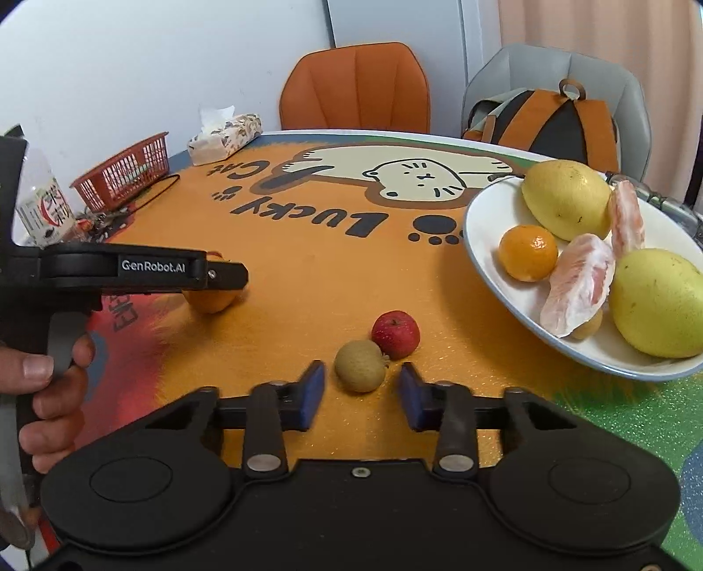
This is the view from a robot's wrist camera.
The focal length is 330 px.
So how much further back is pixel (x=581, y=186) than pixel (x=140, y=258), then?
a. 2.7 in b. 1.3 in
Answer:
a. 2.7 in
So how far away from us is pixel (x=354, y=63) in this picture?
a. 35.0 in b. 67.0 in c. 128.2 in
Answer:
a. 35.0 in
Q: distance between pixel (x=546, y=128) and pixel (x=354, y=63)?
a. 16.8 in b. 10.5 in c. 42.6 in d. 26.7 in
Answer:
d. 26.7 in
What depth does the camera see pixel (x=546, y=128) at?
a. 11.3 in b. 20.4 in
Answer:
b. 20.4 in
Measure the straight-line distance from pixel (x=140, y=258) to pixel (x=581, y=186).
a. 6.9 in b. 10.5 in c. 16.0 in
Answer:
b. 10.5 in
Depth reading at pixel (x=621, y=287)?
a. 2.5 in b. 11.7 in c. 5.4 in d. 1.2 in
Answer:
c. 5.4 in
Tell me the distance from the viewpoint to pixel (x=110, y=332).
a. 14.7 in b. 24.0 in c. 39.1 in d. 9.1 in
Answer:
d. 9.1 in
